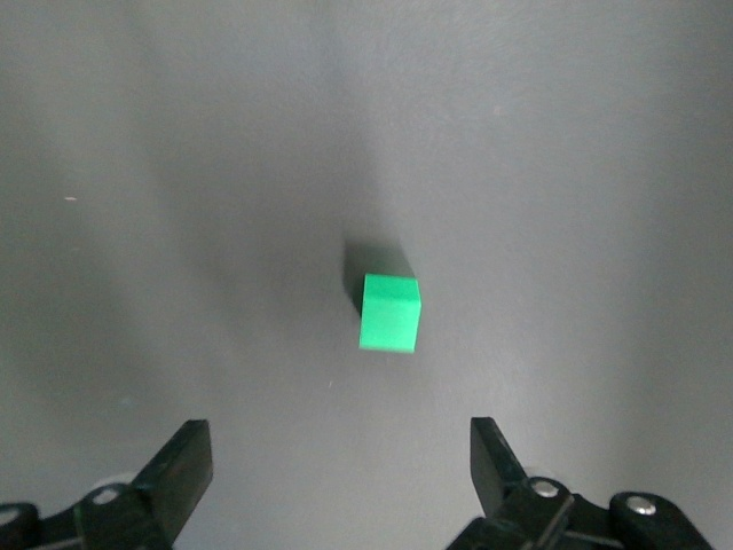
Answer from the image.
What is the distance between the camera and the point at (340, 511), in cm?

39.0cm

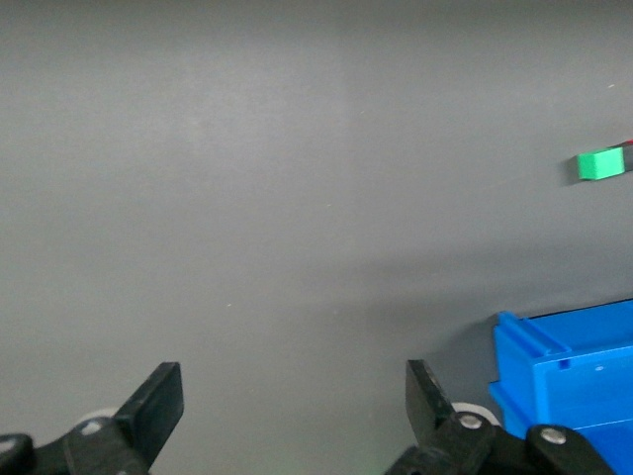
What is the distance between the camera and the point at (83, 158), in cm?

53.6cm

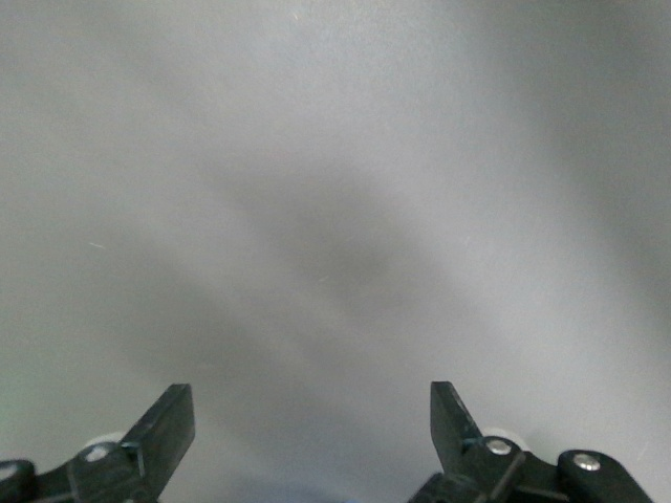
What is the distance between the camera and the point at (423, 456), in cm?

47.6cm

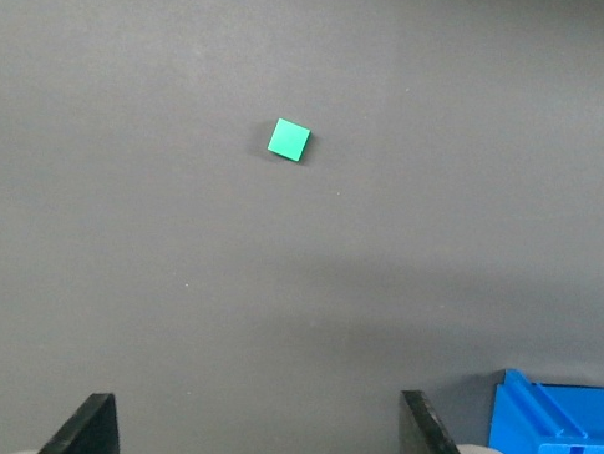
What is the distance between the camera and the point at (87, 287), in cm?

58.1cm

